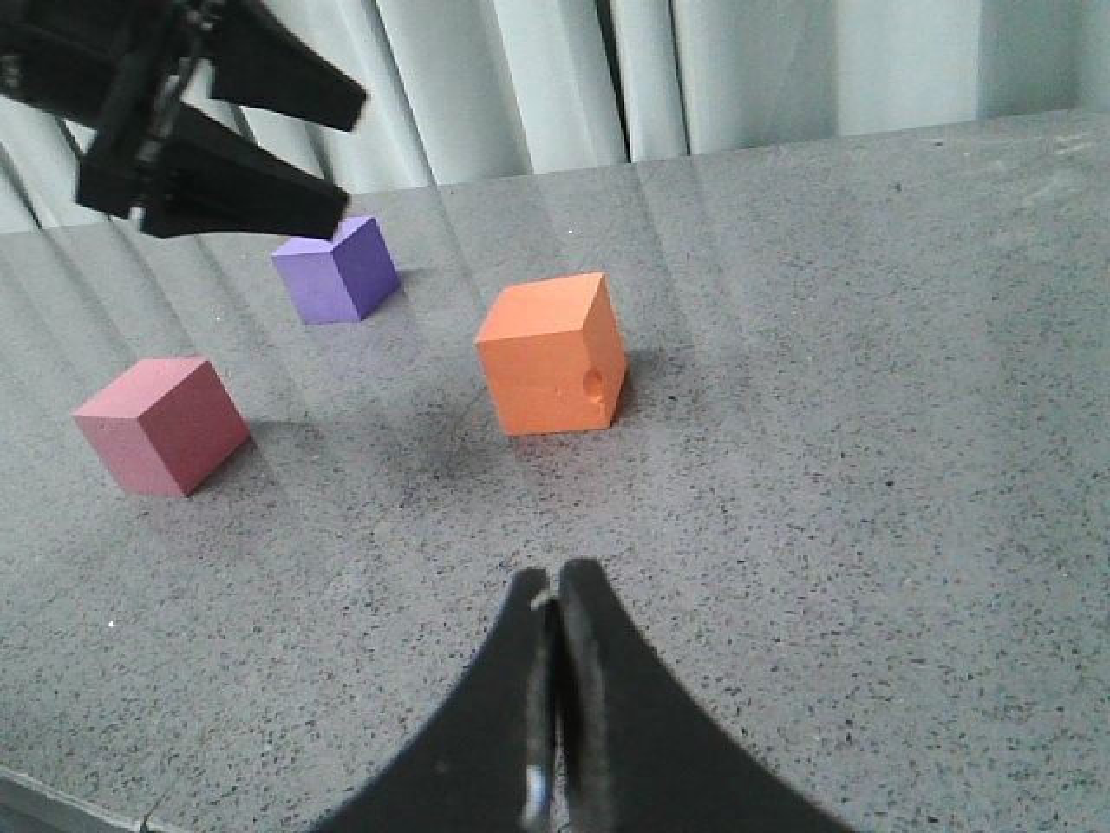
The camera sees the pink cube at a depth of 18.8 inches.
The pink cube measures 3.2 inches across.
